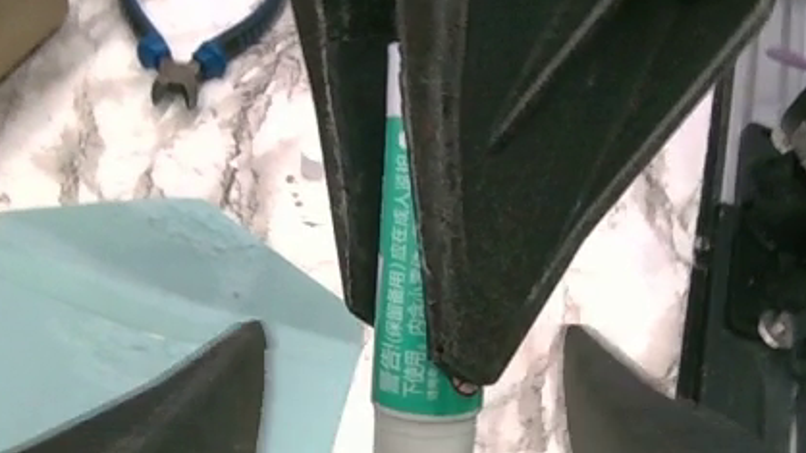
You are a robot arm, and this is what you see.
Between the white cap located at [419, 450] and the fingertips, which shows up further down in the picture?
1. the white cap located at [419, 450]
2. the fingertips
1
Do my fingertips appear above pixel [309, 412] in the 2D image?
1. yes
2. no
1
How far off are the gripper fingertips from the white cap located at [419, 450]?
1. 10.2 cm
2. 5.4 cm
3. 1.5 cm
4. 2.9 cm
4
